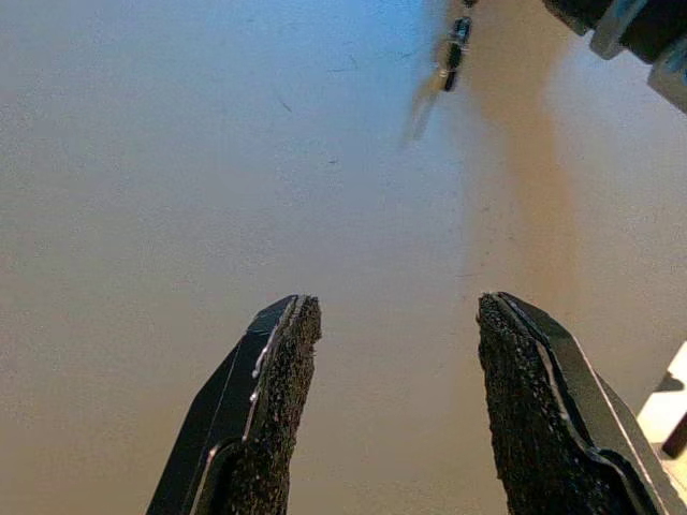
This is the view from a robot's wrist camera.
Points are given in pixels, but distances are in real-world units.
> So how far is the spot at pixel (444, 31) from the spot at pixel (516, 203)?
0.148 m
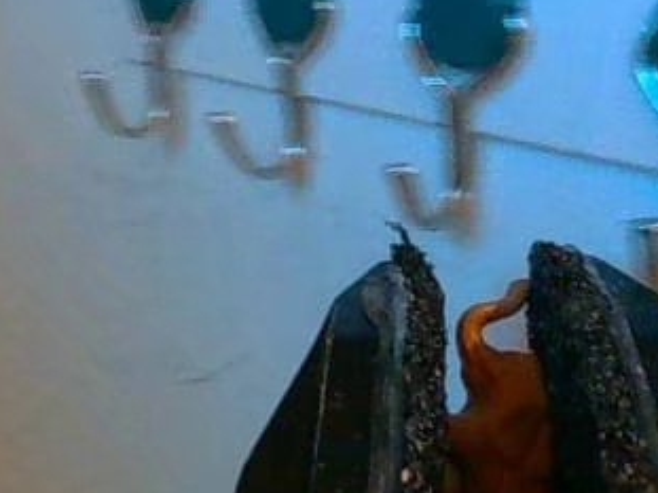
> So how far is the spot at pixel (320, 81) from the spot at pixel (517, 443)?
0.079 m
